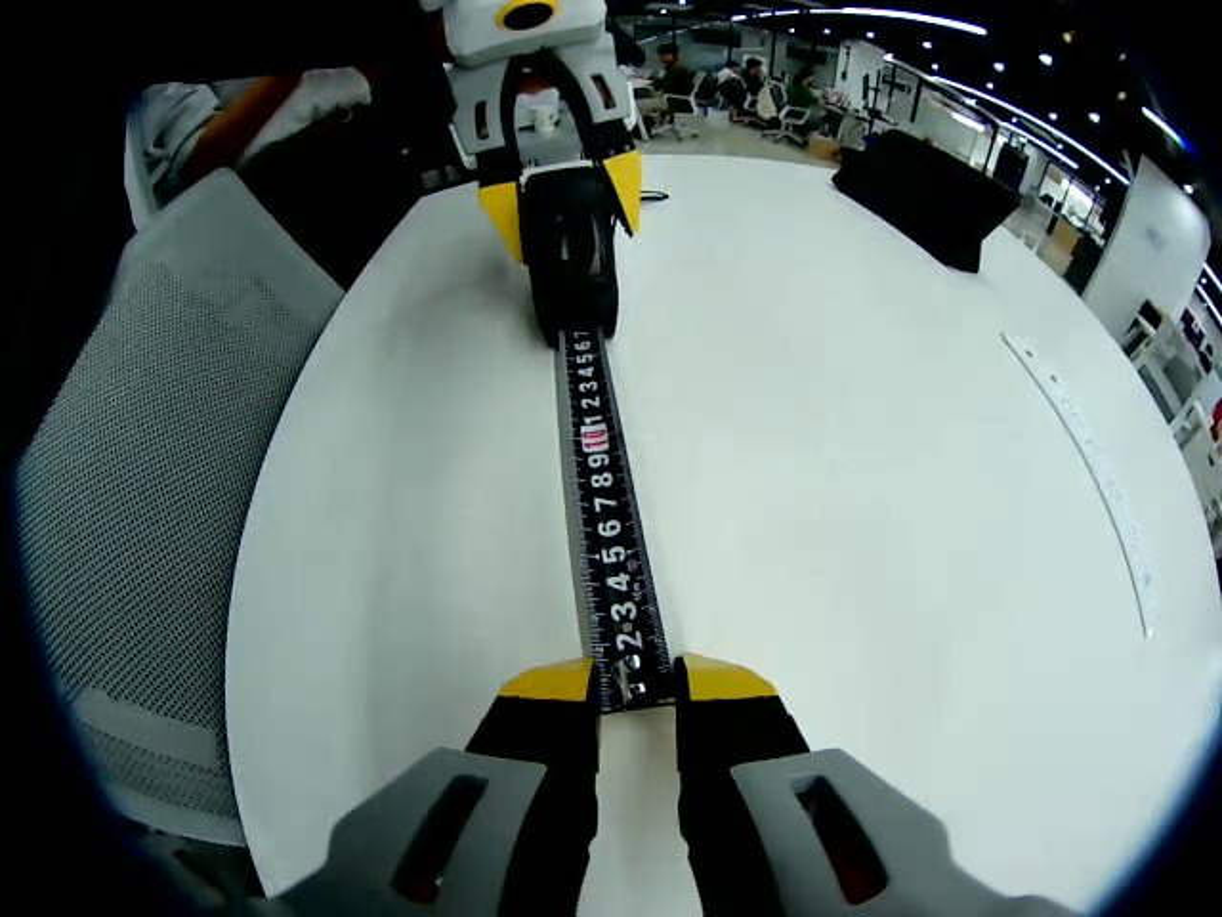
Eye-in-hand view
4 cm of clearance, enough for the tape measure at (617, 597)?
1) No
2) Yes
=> 2
